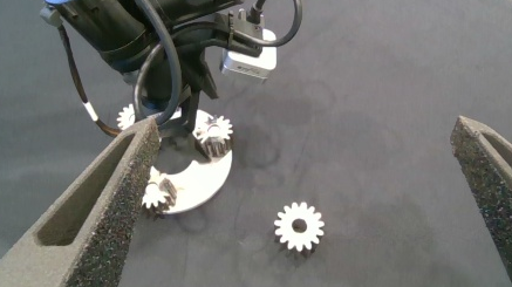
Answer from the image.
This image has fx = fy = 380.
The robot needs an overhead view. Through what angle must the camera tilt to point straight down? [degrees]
29°
